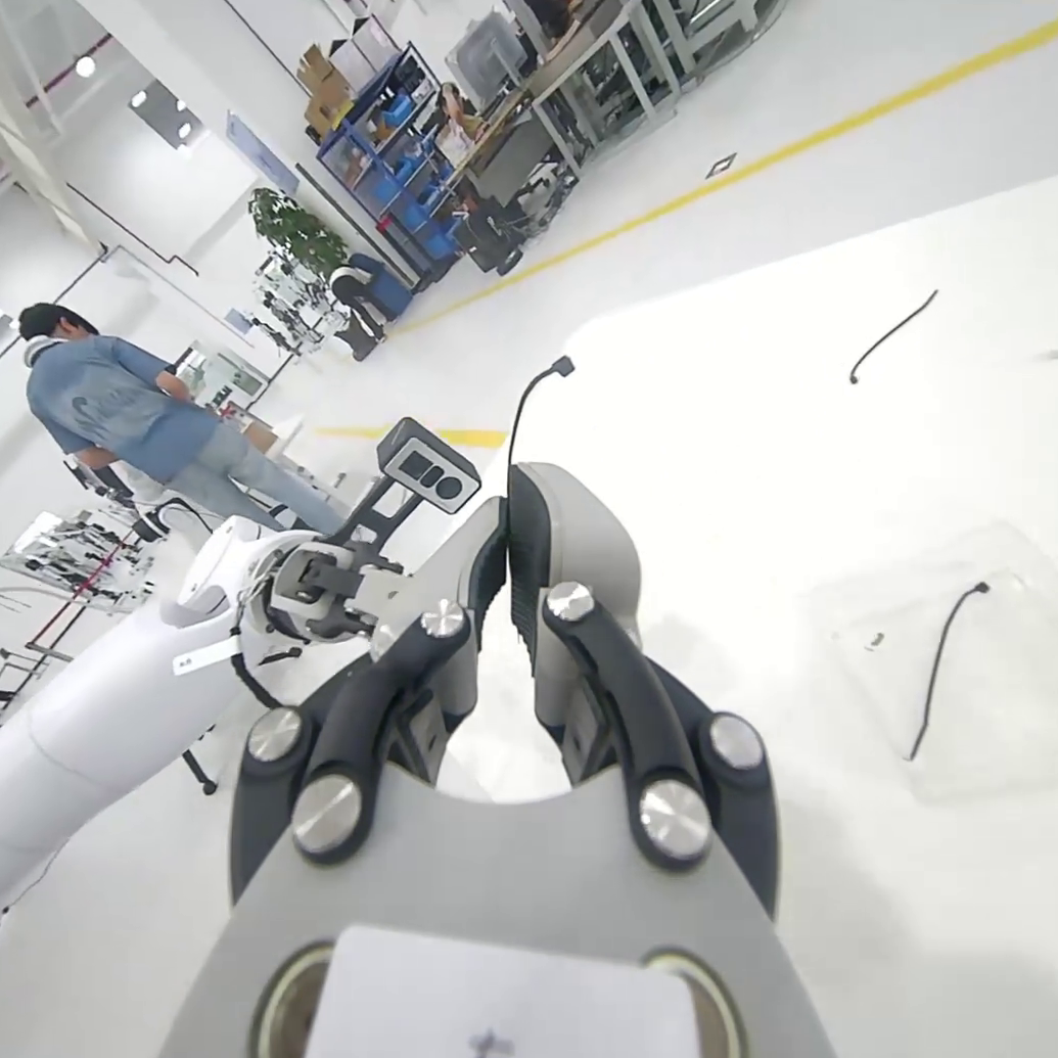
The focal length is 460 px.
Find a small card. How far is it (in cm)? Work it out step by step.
Position in the image: (405, 998)
Endpoints: (322, 996), (690, 996)
Apparent span = 690 - 322 = 368 px
True span: about 3.5 cm
Distance from the camera = focal length * true span / apparent span = 460 * 3.5 / 368 = 4.4 cm
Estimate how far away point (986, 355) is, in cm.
30.2
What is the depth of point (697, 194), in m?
2.224
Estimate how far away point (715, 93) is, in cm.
278.8
